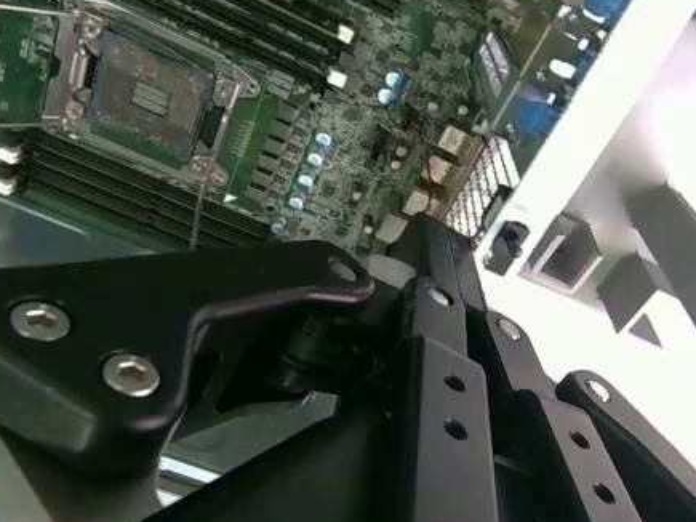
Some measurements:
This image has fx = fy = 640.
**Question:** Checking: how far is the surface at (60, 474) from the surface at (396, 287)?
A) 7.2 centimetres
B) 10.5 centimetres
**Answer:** A

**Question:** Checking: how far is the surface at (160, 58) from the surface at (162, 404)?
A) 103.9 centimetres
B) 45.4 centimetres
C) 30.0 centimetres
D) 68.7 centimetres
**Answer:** C

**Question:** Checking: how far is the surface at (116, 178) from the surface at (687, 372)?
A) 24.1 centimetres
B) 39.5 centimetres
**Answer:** B

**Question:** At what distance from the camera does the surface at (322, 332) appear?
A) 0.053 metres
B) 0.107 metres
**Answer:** B

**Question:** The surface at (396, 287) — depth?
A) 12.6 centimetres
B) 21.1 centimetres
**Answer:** A

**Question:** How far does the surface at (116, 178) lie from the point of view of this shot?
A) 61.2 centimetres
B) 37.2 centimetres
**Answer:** B

